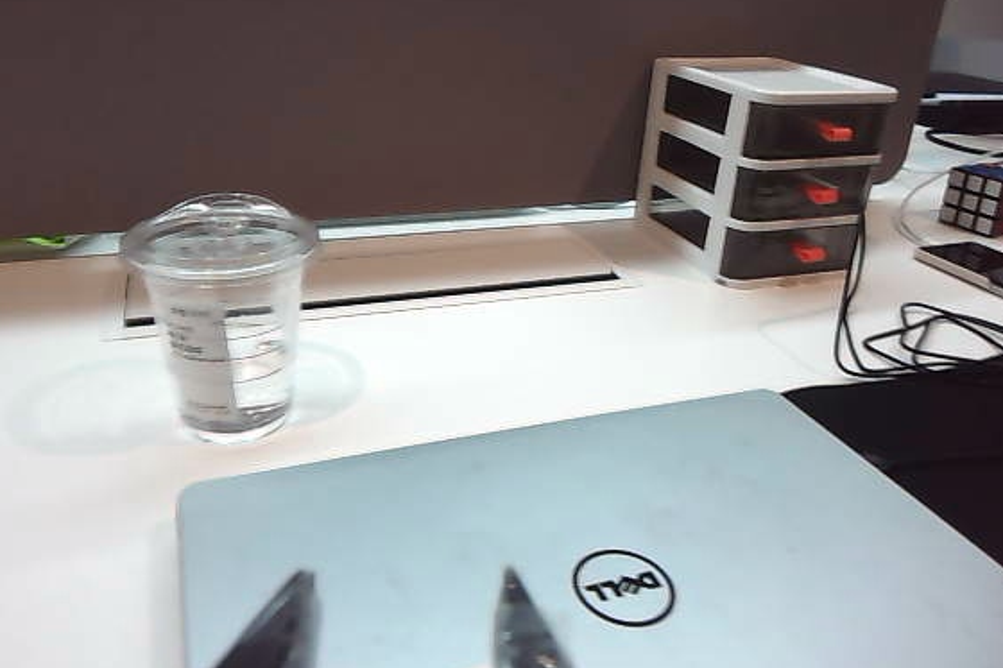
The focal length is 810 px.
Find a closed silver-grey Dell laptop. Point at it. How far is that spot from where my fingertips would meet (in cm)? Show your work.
Where the fingertips would meet: at (406, 602), depth ≈ 9.5 cm
Closed silver-grey Dell laptop: at (651, 545), depth ≈ 34.0 cm
Forward = object depth - fingertip depth = 34.0 - 9.5 = 24.5 cm
Right of the fingertips ≈ 7.8 cm
Down from the fingertips ≈ 7.5 cm
Straight-line distance = √(forward² + right² + down²) = √(24.5² + 7.8² + 7.5²) = 26.8 cm
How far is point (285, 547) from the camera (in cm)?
32.5
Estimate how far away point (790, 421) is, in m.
0.44
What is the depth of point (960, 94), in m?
1.32
